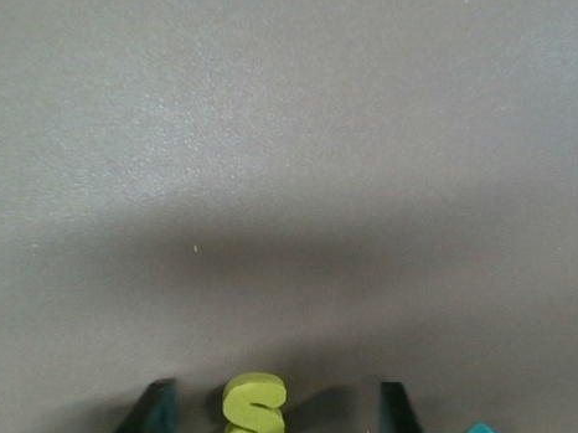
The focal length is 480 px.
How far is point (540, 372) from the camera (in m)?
0.174
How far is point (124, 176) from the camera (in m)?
0.148
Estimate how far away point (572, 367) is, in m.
0.176
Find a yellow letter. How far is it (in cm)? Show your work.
Pixel: (254, 396)
Endpoints: (225, 414), (280, 414)
Span in pixels = 280 - 225 = 55 px
True span ≈ 1.8 cm
Depth = focal length * true span / span in pixels = 480 * 1.8 / 55 = 15.7 cm
